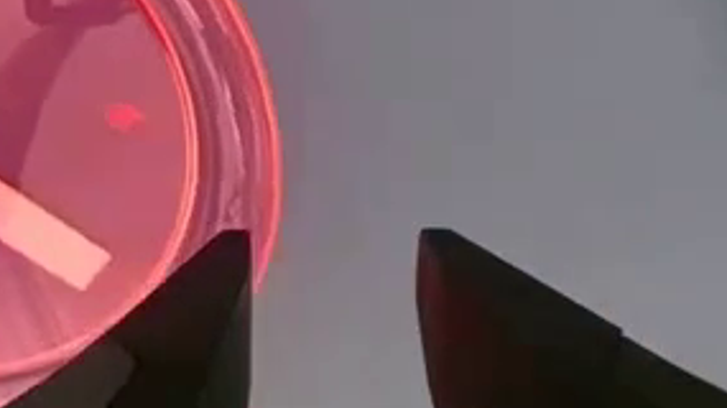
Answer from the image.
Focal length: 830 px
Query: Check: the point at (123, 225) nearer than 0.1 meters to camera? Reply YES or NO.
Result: NO.
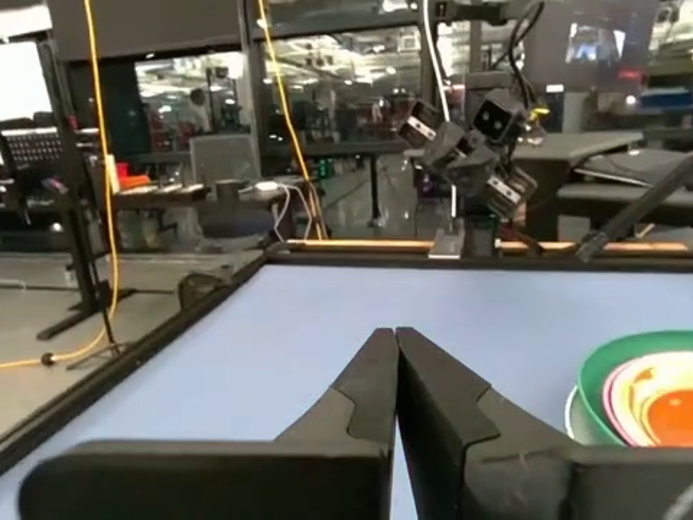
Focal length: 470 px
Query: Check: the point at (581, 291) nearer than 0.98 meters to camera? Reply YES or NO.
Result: YES.
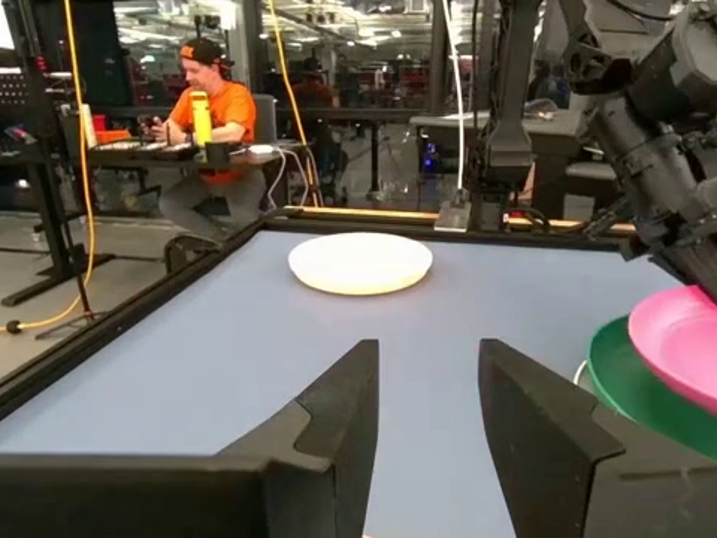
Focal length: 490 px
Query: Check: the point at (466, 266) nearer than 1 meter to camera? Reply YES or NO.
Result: YES.
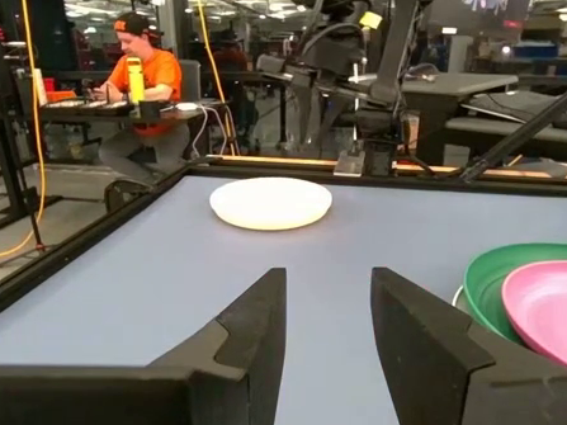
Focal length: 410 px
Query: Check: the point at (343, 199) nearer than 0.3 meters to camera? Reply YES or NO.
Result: NO.
